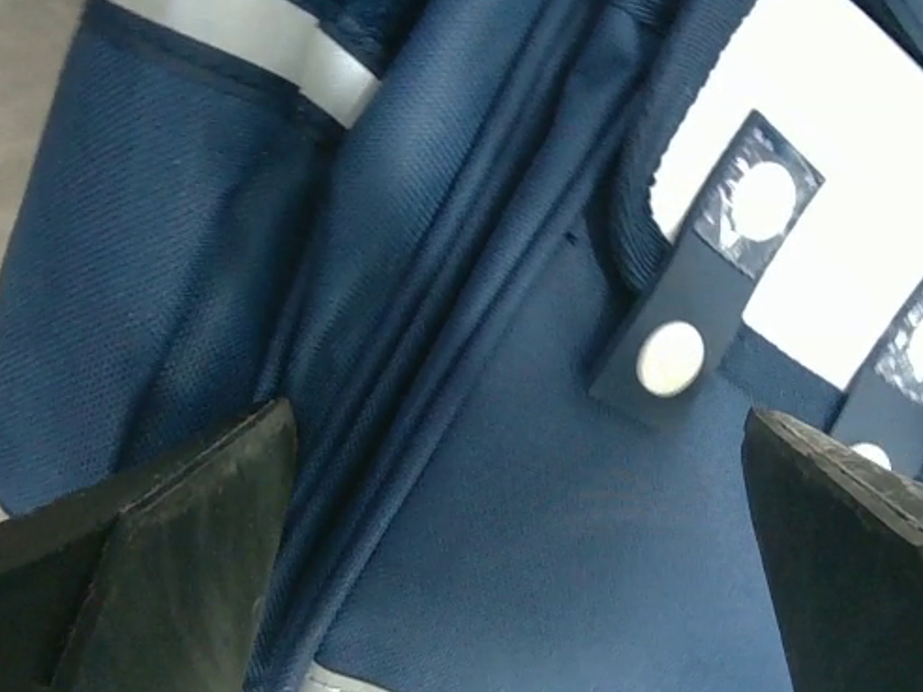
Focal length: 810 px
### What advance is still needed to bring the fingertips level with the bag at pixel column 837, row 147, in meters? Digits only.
0.038

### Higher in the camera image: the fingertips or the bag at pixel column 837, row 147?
the bag at pixel column 837, row 147

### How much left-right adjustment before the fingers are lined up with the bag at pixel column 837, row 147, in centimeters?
right: 6.0

